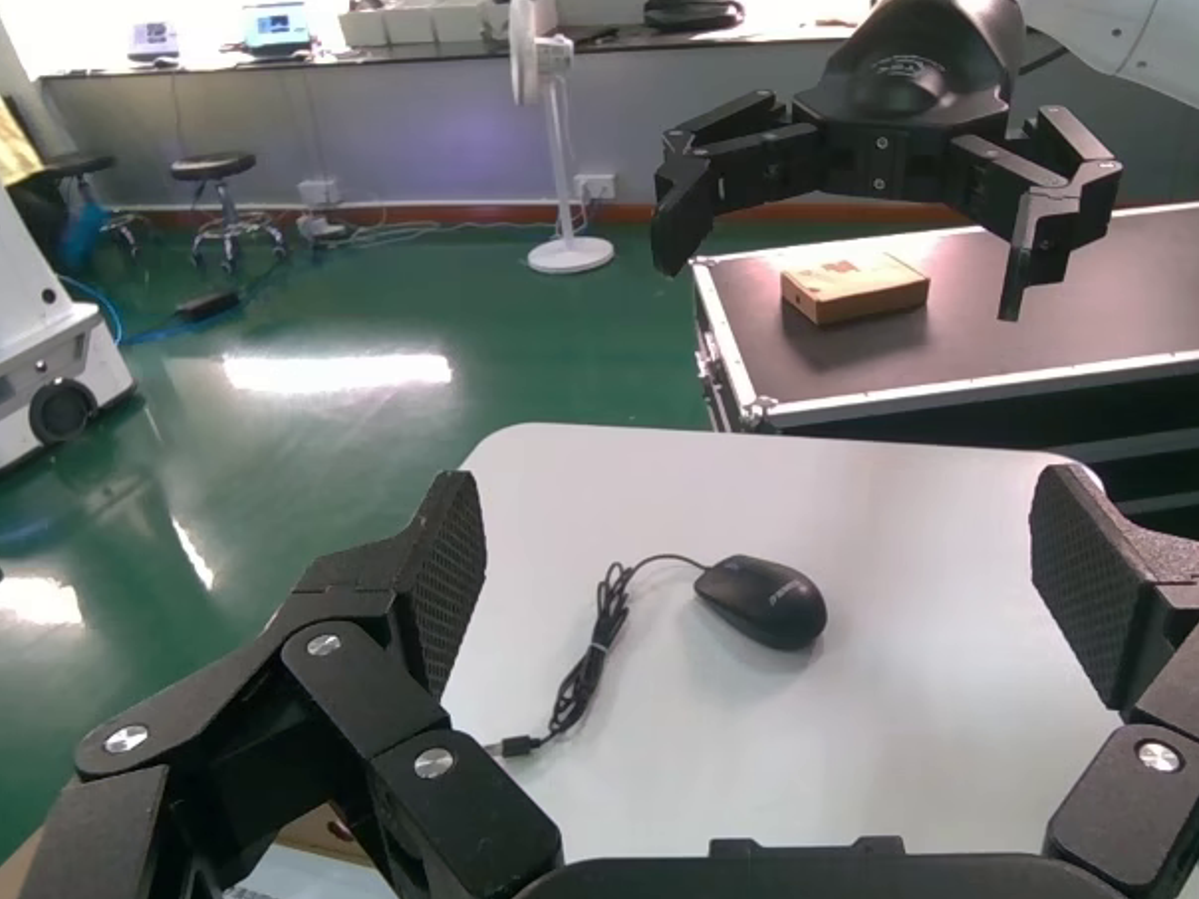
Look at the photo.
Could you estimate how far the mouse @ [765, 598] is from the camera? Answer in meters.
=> Looks like 0.608 meters.
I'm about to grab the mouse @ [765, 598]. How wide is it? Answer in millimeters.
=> Around 57 millimeters across.
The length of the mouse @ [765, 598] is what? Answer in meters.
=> 0.092 meters, roughly.
